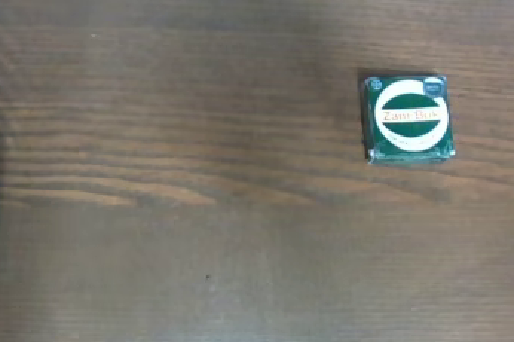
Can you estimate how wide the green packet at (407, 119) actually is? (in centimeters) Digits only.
6.5
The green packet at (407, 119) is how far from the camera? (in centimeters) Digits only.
36.3
